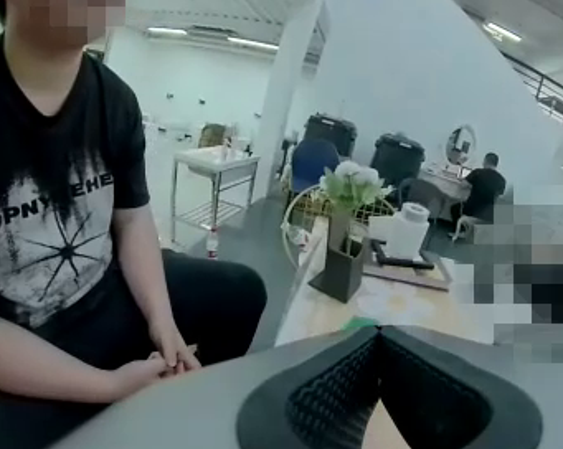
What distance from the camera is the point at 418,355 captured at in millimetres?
72

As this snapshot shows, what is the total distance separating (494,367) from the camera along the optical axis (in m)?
0.05

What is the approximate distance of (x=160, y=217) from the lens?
2584 mm

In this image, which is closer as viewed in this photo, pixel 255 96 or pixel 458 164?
pixel 458 164

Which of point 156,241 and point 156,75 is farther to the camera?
point 156,75

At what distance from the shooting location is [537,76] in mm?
2745

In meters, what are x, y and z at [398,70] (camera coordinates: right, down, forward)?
(1.350, -1.979, 2.549)

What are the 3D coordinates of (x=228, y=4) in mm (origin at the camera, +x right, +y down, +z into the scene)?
(-1077, -3277, 3190)

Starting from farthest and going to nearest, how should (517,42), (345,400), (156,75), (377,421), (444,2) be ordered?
1. (156,75)
2. (517,42)
3. (444,2)
4. (377,421)
5. (345,400)

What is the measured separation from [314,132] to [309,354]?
265.9 cm

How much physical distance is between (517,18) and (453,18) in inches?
103.50

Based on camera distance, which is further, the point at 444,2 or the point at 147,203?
the point at 444,2

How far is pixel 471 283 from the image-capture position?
1.800 ft

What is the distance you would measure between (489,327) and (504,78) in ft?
12.55

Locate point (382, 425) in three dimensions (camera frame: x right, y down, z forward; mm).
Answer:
(102, 253, 248)

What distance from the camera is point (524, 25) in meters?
2.42

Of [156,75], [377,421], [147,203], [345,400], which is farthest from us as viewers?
[156,75]

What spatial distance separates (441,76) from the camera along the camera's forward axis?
2417 mm

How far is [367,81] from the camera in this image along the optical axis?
8.891 feet

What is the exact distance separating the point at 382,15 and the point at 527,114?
2.57 meters

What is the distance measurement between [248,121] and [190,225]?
353.8 centimetres

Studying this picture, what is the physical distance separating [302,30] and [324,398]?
2.86 meters

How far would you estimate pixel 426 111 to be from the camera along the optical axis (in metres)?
2.62
